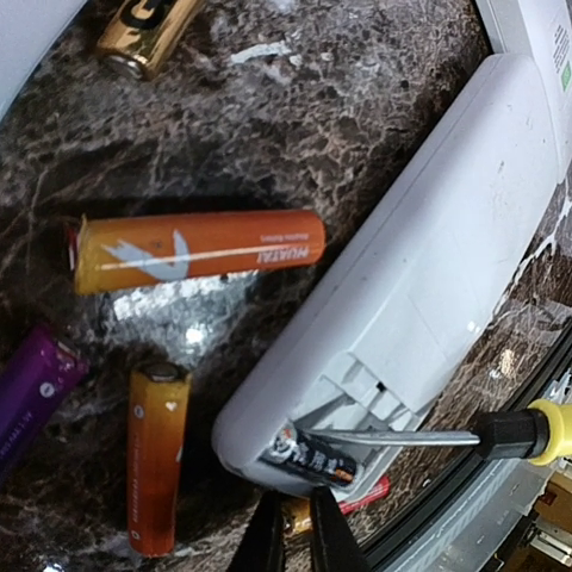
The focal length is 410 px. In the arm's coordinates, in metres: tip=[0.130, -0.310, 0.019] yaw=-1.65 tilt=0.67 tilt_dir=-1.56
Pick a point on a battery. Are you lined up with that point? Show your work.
Battery: at (116, 253)
Where the gripper would land if lowered straight down: (274, 482)
Gap right in the picture ≈ -0.030 m
Gap up in the picture ≈ 0.070 m
Picture right, in the arm's axes = (cos(yaw), sin(yaw)) = (cos(-1.65), sin(-1.65)) = (-0.079, -0.997)
Picture up, in the arm's axes = (-sin(yaw), cos(yaw)) = (0.997, -0.079)
Move = gap right × picture right + gap up × picture up = -0.030 × (-0.079, -0.997) + 0.070 × (0.997, -0.079) = (0.072, 0.024) m
New position = tip + move = (0.130, -0.310) + (0.072, 0.024) = (0.202, -0.286) m
Distance to move = √(0.072² + 0.024²) = 0.076 m
Lined up (within 0.02 m)? 0.076 ≥ 0.02, so no
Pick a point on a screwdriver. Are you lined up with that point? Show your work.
Screwdriver: at (545, 431)
Where the gripper would land if lowered straight down: (274, 482)
Gap right in the picture ≈ 0.053 m
Gap up in the picture ≈ 0.015 m
Picture right, in the arm's axes = (cos(yaw), sin(yaw)) = (cos(-1.65), sin(-1.65)) = (-0.079, -0.997)
Picture up, in the arm's axes = (-sin(yaw), cos(yaw)) = (0.997, -0.079)
Move = gap right × picture right + gap up × picture up = 0.053 × (-0.079, -0.997) + 0.015 × (0.997, -0.079) = (0.011, -0.054) m
New position = tip + move = (0.130, -0.310) + (0.011, -0.054) = (0.141, -0.364) m
Distance to move = √(0.011² + (-0.054)²) = 0.055 m
Lined up (within 0.02 m)? 0.055 ≥ 0.02, so no
